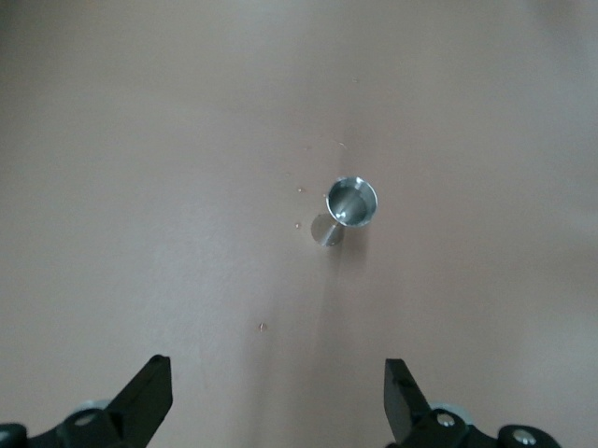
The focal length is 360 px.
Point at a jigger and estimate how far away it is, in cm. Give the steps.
Location: (343, 205)
Edges: (326, 203), (364, 224)
Apparent size = √((364 - 326)² + (224 - 203)²) = 43 px
Real size ≈ 4.5 cm
Distance = focal length · real size / apparent size = 360 · 4.5 / 43 = 37.7 cm
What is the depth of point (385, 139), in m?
0.489
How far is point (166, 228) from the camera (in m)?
0.418
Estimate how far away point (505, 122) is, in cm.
52.5
